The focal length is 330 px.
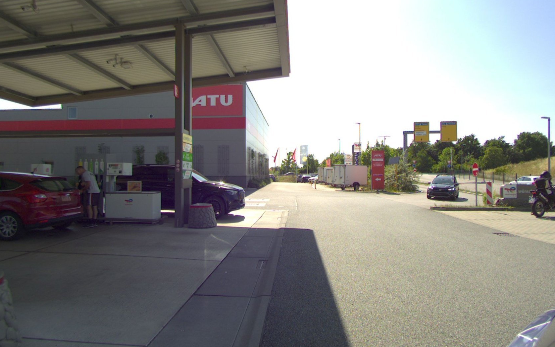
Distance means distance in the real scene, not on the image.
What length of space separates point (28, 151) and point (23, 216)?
29760mm

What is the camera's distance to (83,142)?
98.3 feet

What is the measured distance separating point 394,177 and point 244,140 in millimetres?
14368

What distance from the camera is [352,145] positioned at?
54.8m

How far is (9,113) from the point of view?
30348 mm

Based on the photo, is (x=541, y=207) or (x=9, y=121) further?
(x=9, y=121)

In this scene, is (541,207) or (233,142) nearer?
(541,207)

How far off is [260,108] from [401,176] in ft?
60.9

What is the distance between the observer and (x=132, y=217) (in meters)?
9.34

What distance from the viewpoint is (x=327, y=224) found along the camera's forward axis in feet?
32.9

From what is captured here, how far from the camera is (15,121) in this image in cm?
3036

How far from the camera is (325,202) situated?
58.9 ft

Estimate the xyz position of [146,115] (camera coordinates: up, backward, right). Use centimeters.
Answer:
(515, -2964, -1202)

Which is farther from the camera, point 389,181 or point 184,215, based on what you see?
point 389,181

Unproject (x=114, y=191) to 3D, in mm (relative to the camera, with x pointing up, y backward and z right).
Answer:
(-516, -9839, -4991)

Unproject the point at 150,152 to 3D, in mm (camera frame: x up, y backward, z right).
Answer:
(1823, -29604, -11642)

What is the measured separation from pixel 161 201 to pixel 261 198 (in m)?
10.9

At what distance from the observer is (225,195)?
11.0 m

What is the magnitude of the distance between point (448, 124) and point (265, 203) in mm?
44119

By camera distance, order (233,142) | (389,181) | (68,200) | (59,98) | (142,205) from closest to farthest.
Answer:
1. (68,200)
2. (142,205)
3. (59,98)
4. (233,142)
5. (389,181)

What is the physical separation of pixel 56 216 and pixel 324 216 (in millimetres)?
8478

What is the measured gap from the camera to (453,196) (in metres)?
22.7

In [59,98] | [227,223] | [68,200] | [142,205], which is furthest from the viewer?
[59,98]
